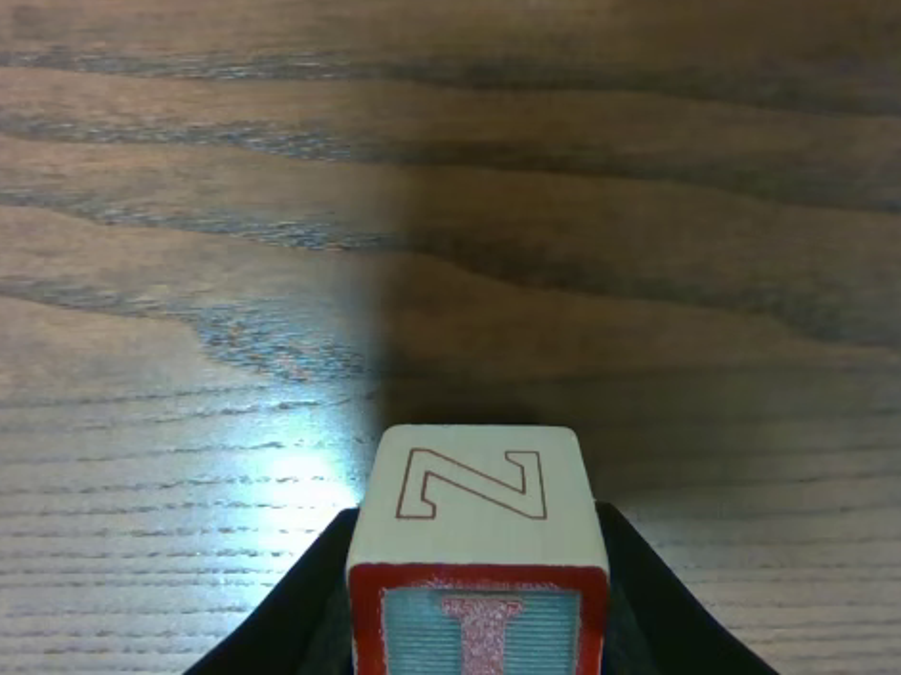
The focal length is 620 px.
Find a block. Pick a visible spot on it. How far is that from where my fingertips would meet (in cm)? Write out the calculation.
Where the fingertips would meet: pixel (465, 555), depth: about 9.5 cm
Block: pixel (479, 561), depth: about 7.1 cm
Ahead = object depth - fingertip depth = 7.1 - 9.5 = -2.4 cm
Right of the fingertips: about 0.2 cm
Down from the fingertips: about -0.8 cm
Straight-line distance = sqrt(ahead^2 + right^2 + down^2) = sqrt((-2.4)^2 + 0.2^2 + (-0.8)^2) = 2.5 cm
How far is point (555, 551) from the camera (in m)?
0.072
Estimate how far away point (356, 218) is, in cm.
9.6
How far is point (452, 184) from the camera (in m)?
0.094
